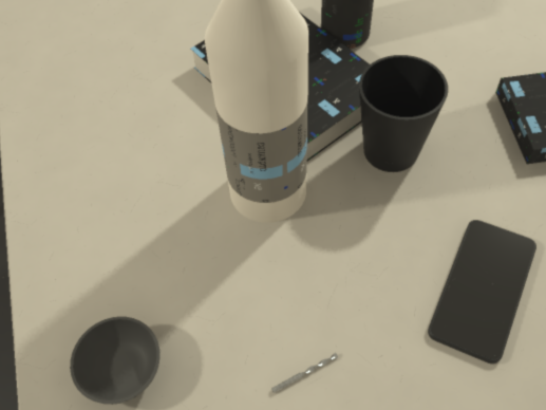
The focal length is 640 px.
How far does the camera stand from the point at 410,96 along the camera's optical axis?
0.73 metres

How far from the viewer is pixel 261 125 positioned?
577 mm

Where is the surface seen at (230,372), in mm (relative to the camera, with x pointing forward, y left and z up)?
(624, 41, -164)

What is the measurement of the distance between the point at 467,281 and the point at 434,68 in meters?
0.23

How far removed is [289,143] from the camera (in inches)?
24.13

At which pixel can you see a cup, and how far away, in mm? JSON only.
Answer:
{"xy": [399, 97], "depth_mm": 740}

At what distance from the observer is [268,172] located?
0.64 m

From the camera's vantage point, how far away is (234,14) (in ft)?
1.66

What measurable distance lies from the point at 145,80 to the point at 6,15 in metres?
0.26

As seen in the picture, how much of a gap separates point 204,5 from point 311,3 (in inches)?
5.97

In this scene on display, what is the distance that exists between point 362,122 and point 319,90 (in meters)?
0.09

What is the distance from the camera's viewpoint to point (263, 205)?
68.8 centimetres

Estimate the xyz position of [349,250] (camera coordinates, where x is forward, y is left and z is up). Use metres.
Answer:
(0.693, -0.082, -0.049)

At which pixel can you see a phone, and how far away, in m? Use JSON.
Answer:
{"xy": [483, 292], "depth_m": 0.653}

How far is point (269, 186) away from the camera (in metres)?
0.66

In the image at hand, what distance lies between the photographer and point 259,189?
66.3 cm
